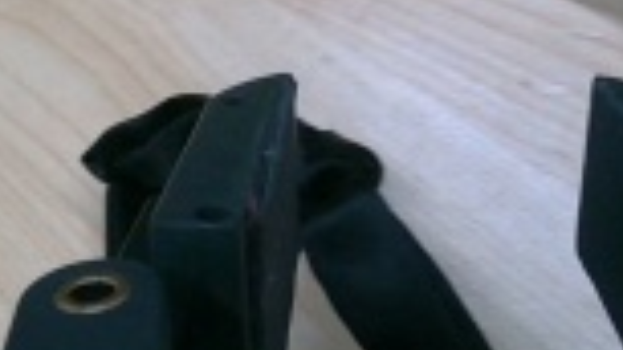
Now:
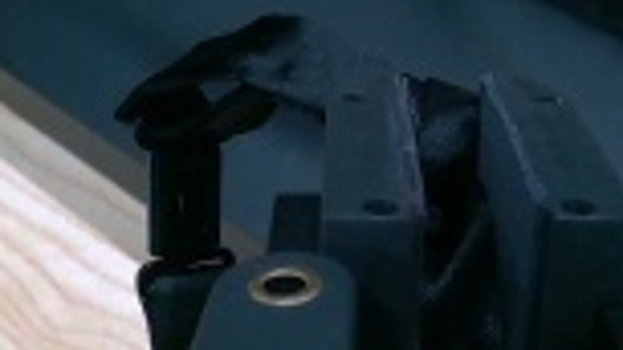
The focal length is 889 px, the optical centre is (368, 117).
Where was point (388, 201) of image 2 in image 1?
on the gripper
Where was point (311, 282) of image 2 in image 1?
on the gripper
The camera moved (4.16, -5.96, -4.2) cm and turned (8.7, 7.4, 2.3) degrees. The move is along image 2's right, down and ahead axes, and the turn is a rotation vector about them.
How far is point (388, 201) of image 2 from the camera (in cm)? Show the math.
In image 1: it moves with the camera, so can't triangulate
Depth by eye ~ 7.9 cm
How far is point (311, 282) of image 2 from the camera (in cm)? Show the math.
In image 1: it moves with the camera, so can't triangulate
Depth by eye ~ 7.2 cm
